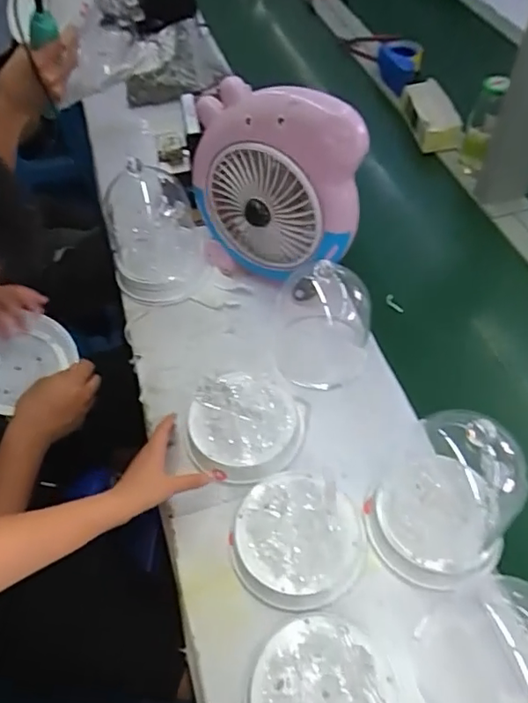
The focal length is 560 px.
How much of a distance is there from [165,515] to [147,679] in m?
0.331

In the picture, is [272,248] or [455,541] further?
[272,248]

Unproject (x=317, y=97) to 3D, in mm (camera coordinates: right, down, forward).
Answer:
(66, -315, 691)

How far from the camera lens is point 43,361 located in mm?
833

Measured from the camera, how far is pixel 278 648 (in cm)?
55.7

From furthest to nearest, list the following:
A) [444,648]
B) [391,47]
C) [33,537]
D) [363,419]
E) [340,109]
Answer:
[391,47] > [363,419] > [340,109] > [444,648] > [33,537]

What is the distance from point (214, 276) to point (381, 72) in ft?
2.508

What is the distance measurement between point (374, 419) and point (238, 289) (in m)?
0.299

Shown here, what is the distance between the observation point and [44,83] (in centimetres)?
90.2

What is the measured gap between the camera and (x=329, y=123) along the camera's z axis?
66.0 centimetres

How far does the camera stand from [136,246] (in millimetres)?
853

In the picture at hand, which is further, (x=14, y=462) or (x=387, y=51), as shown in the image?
(x=387, y=51)

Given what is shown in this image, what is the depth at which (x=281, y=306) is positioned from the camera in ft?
2.818

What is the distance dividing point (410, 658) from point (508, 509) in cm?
18.8

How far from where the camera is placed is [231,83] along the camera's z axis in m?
0.750

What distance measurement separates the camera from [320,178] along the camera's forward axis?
0.700 m

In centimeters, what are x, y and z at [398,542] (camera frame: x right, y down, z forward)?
(14.8, 21.1, 61.5)

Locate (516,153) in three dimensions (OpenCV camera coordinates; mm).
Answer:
(409, -322, 904)

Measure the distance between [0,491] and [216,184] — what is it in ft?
1.673

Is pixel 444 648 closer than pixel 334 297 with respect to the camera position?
Yes

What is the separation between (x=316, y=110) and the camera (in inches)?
26.73

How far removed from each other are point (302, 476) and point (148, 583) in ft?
1.309

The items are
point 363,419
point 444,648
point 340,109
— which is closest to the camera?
point 444,648
